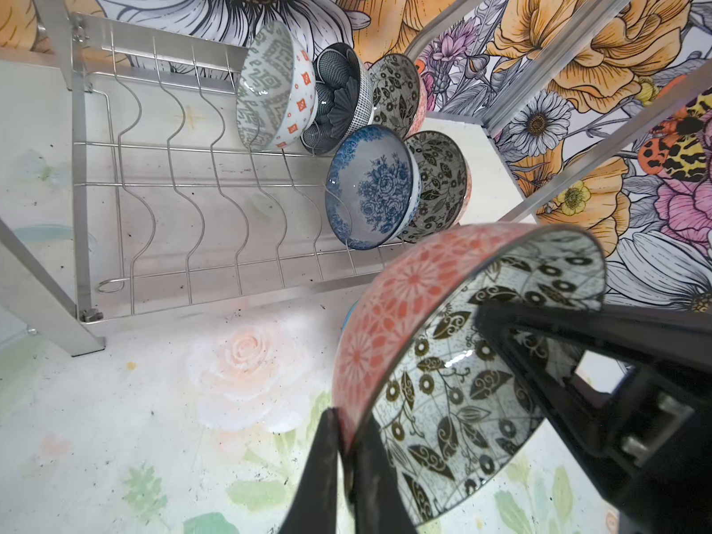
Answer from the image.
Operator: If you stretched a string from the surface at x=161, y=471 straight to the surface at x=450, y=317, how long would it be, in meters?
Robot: About 0.232 m
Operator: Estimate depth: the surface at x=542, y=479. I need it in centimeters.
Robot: About 35.8 cm
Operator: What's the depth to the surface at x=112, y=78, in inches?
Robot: About 12.7 in
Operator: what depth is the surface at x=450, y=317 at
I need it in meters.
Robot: About 0.150 m
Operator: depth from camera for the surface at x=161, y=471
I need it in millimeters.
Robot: About 219 mm
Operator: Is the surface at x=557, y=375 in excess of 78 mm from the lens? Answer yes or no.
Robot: Yes
